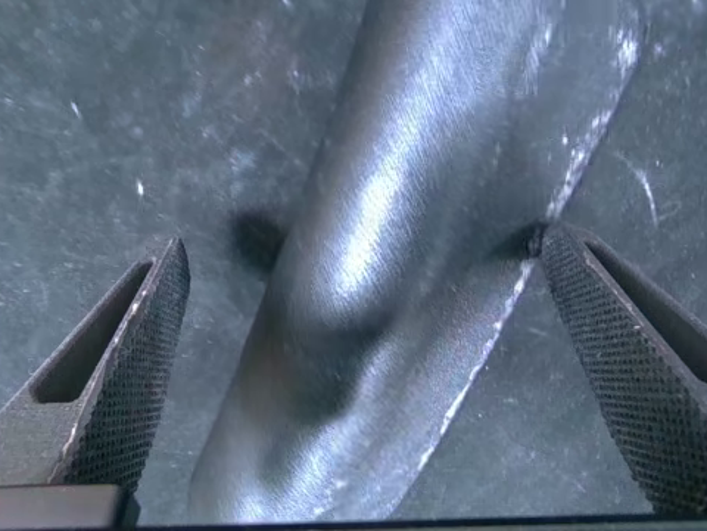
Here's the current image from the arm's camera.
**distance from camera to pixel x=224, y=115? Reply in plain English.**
The camera is 13.3 cm from pixel x=224, y=115.

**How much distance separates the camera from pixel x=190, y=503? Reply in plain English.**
Pixel x=190, y=503 sits about 15.7 cm away.

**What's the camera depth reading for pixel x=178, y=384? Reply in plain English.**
Roughly 16.1 cm.

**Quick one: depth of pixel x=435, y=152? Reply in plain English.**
Looks like 11.1 cm.

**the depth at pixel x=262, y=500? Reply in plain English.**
13.4 cm from the camera.

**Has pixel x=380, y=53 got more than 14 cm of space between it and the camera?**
No.

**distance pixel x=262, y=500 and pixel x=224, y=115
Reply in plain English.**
Straight line: 11.0 cm.

